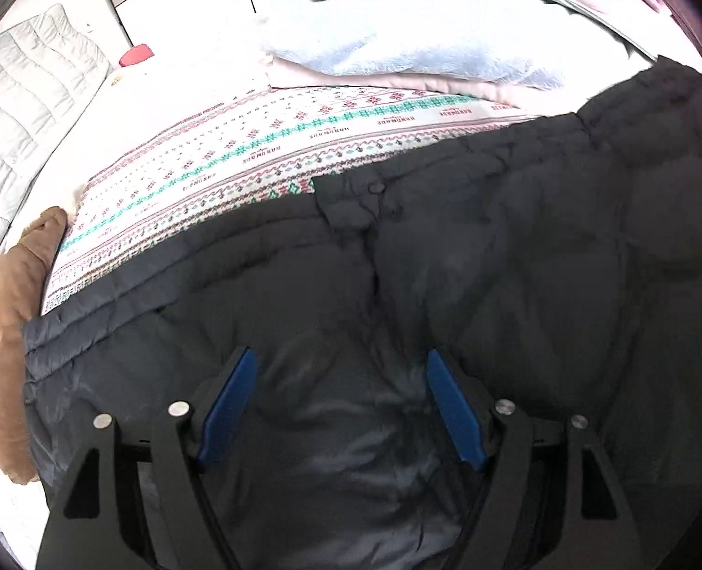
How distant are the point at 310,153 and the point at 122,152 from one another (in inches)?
14.20

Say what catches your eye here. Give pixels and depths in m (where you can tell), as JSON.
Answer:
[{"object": "patterned blanket", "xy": [277, 135], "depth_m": 0.275}, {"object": "black puffer jacket", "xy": [513, 283]}]

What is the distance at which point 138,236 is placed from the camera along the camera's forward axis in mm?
252

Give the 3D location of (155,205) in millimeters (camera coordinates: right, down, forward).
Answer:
(-225, -91, 264)

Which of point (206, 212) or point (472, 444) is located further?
point (206, 212)

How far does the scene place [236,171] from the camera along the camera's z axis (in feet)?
0.86

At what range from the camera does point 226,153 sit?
0.906ft

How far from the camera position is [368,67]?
0.819 ft

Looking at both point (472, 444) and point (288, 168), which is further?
point (288, 168)

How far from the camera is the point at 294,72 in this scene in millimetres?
275

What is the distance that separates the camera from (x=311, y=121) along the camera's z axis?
10.89 inches

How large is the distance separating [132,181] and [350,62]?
32.2 centimetres

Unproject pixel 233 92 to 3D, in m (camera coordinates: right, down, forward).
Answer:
(-0.173, -0.285, 0.326)

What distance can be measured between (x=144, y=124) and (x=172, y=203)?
275 millimetres

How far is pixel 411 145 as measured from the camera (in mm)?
246

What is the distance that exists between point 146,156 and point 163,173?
7.4cm

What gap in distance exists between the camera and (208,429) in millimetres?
60

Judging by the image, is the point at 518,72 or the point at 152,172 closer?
the point at 518,72
